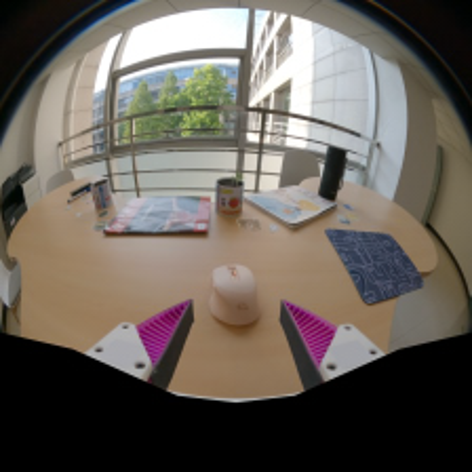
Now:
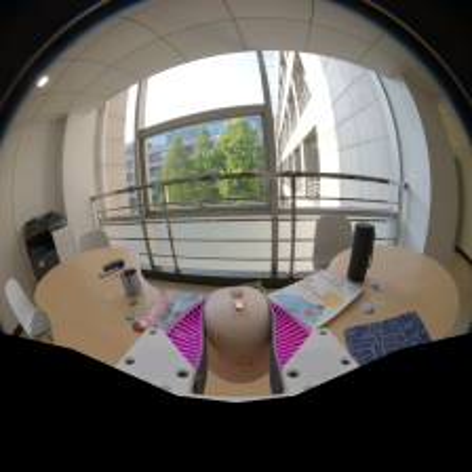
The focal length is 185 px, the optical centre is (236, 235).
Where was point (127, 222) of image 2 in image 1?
[91, 160]
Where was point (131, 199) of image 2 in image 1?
[97, 137]
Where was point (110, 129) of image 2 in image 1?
[84, 77]
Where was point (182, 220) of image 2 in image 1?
[147, 152]
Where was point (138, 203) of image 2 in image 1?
[103, 139]
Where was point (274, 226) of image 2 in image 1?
[240, 157]
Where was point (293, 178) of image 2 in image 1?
[264, 114]
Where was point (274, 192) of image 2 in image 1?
[243, 126]
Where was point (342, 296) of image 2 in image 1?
[316, 204]
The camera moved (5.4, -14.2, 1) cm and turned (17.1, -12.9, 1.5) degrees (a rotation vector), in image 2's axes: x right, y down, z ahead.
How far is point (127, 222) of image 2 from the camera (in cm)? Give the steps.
Match in image 1: (91, 160)
Lens distortion: too large to triangulate
Depth by eye ≈ 215.2 cm
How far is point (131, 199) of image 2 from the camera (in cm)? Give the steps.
Match in image 1: (97, 137)
Lens distortion: too large to triangulate
Depth by eye ≈ 207.7 cm
